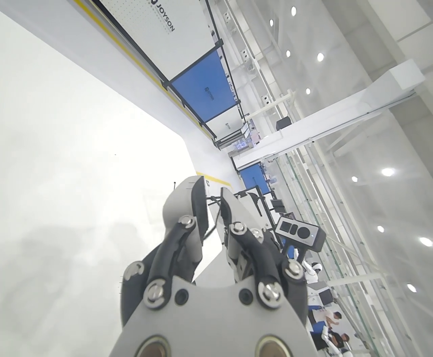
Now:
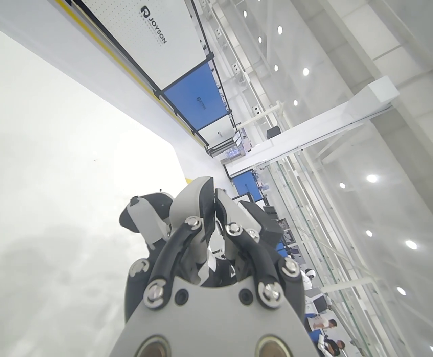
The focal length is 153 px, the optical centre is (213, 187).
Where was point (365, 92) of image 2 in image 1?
[385, 79]
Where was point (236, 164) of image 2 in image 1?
[244, 156]
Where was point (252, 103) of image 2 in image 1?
[261, 92]
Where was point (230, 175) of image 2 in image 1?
[238, 168]
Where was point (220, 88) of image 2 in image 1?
[229, 76]
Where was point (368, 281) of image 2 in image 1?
[377, 277]
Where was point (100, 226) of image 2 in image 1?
[115, 220]
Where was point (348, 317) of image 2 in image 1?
[354, 311]
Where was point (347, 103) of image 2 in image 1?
[365, 91]
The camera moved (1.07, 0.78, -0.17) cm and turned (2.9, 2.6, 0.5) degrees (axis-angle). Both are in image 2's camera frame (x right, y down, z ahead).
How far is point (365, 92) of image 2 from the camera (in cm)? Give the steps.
Match in image 1: (385, 79)
Lens distortion: too large to triangulate
Depth: about 215.9 cm
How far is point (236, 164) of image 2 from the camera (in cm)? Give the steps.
Match in image 1: (244, 156)
Lens distortion: small
Without the rotation = (244, 156) rotated by (-2.9, -2.6, -0.5) degrees = (236, 164)
Disparity in x = 236 - 236 = 0 px, too small to triangulate
Depth: about 372.0 cm
